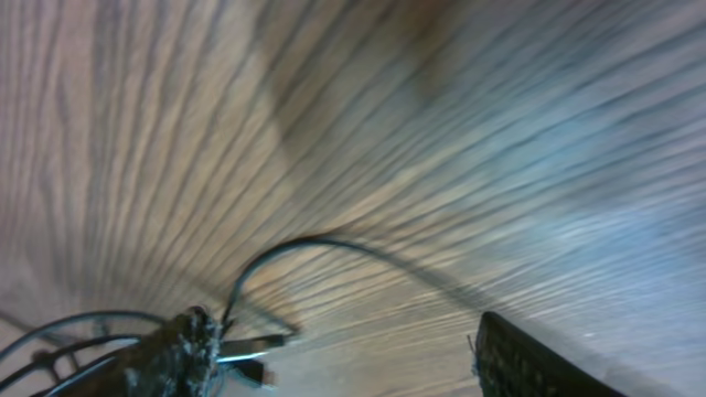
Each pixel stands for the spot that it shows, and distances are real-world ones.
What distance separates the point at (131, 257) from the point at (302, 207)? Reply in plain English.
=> The distance separating the point at (131, 257) and the point at (302, 207) is roughly 14 centimeters.
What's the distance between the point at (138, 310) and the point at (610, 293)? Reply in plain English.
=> A string stretched from the point at (138, 310) to the point at (610, 293) would measure 32 centimeters.
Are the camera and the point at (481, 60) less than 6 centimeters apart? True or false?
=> False.
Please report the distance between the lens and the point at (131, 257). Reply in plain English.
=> The depth of the point at (131, 257) is 23 centimeters.
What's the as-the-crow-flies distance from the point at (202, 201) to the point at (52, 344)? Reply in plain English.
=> A string stretched from the point at (202, 201) to the point at (52, 344) would measure 41 centimeters.
